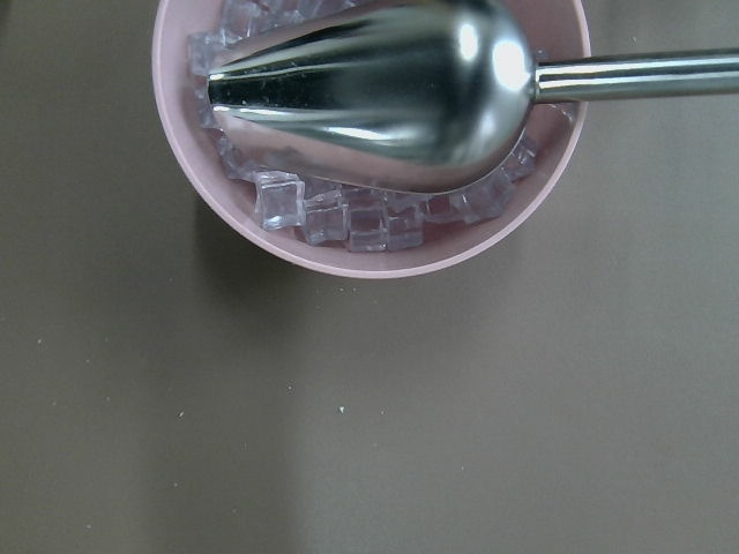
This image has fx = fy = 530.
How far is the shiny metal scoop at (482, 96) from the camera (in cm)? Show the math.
Real size: about 19.9 cm
Edges: (209, 96), (652, 96)
Size in pixels = 652 - 209 = 443 px
Depth = focal length * real size / size in pixels = 530 * 19.9 / 443 = 23.8 cm
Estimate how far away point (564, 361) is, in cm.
34.1
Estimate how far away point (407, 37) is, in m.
0.230
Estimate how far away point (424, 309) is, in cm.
33.9
